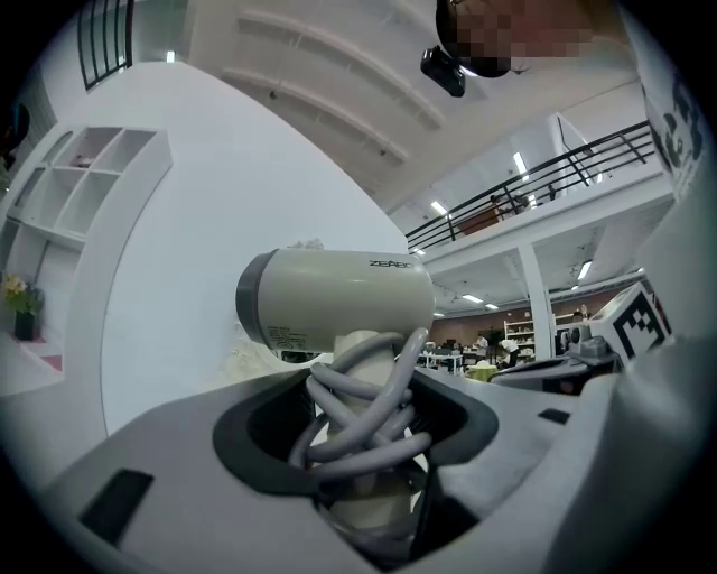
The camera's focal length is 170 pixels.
Between the point at 323,144 and the point at 462,213, which is at greater depth? Answer in a sentence.

The point at 323,144 is further.

The point at 389,135 to the point at 462,213, how far? Answer in a sentence.

That's roughly 285cm.

Tell me the distance between the camera and the point at 389,135. Answer in a sentence.

The depth is 361cm.

Compute the depth of the point at 372,216 in camera coordinates. Answer in a sentence.

The depth is 136cm.

